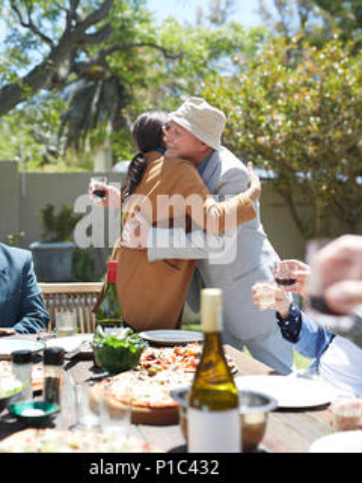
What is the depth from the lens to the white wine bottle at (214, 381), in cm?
121.0
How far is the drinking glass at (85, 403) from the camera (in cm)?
151.9
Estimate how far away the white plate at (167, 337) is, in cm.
269.5
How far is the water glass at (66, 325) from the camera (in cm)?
254.6
